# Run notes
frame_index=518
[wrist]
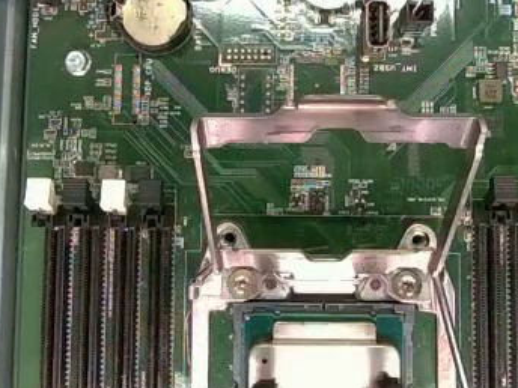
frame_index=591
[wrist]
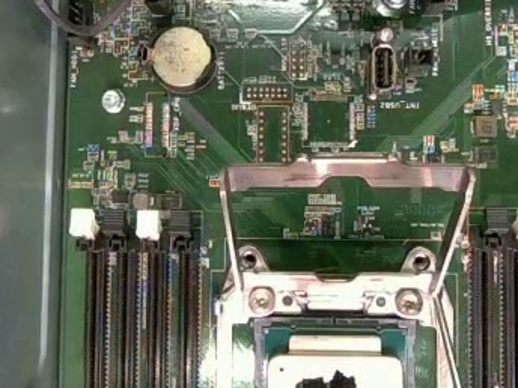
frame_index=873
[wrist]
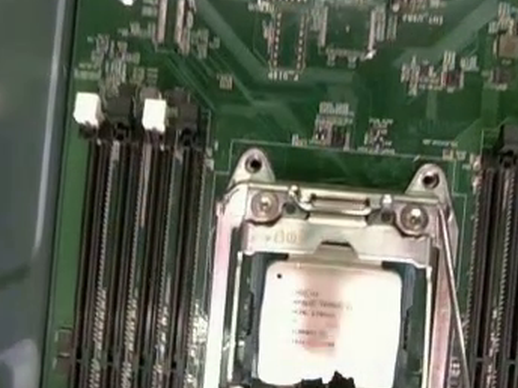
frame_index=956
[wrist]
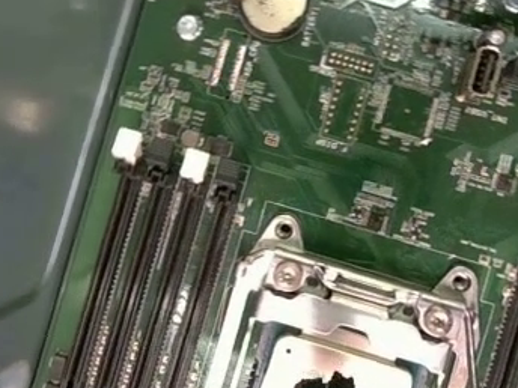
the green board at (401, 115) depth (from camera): 180 mm
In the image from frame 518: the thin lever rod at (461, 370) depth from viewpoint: 164 mm
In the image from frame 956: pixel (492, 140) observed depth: 178 mm
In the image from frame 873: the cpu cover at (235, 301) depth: 192 mm
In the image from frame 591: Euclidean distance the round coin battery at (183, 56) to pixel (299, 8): 42 mm
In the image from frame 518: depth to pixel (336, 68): 176 mm
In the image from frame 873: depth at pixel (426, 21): 184 mm
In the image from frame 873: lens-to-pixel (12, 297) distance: 177 mm
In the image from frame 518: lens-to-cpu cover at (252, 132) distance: 124 mm
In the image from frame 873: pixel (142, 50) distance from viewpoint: 191 mm
